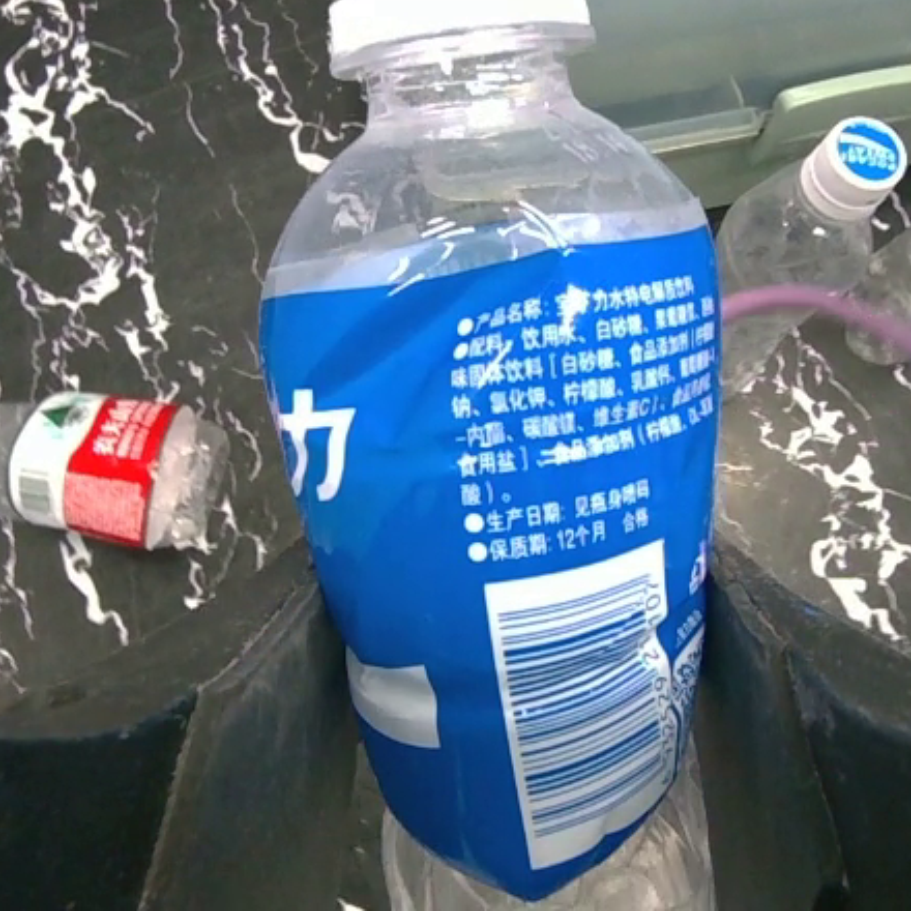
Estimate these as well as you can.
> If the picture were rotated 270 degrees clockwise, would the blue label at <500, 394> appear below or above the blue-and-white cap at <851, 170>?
below
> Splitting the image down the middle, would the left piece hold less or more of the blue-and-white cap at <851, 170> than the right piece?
less
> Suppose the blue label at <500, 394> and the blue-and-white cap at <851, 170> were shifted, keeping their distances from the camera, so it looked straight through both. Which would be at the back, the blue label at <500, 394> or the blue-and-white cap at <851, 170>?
the blue-and-white cap
